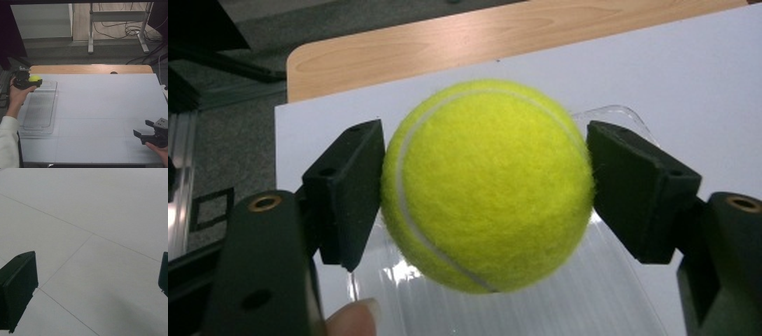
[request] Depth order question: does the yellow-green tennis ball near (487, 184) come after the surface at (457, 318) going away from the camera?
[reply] No.
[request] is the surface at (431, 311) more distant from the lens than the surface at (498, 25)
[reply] No.
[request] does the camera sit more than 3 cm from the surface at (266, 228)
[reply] Yes.
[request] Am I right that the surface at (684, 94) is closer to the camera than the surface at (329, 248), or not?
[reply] No.
